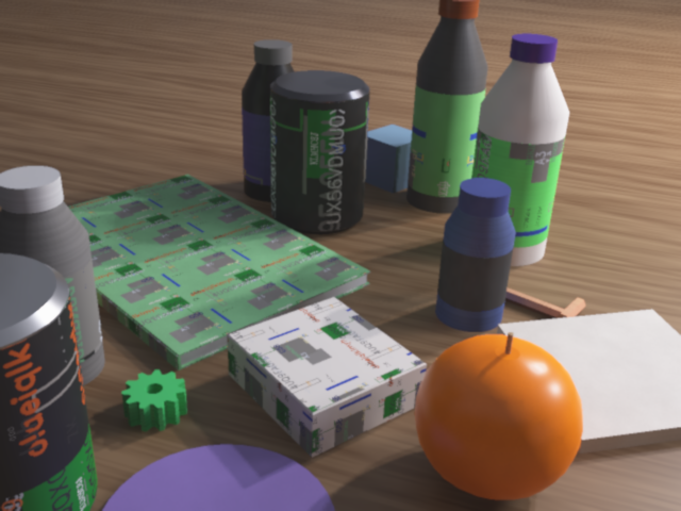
Input: Which is the far one, the can at (318, 150) or the box at (325, 374)?
Output: can
Input: Is it the book at (202, 266) or the spot at (10, 335) that's farther from the camera?
Output: book at (202, 266)
Input: Can you tell how far the spot at (300, 313) is from the camera, in cm?
Output: 44.4
Input: I need to know if the hex key at (544, 306) is closer than 30 cm to the camera. (Y/N)
Output: N.
Input: Verify: the spot at (100, 302) has smaller depth from the camera than the spot at (313, 421). (Y/N)
Output: N.
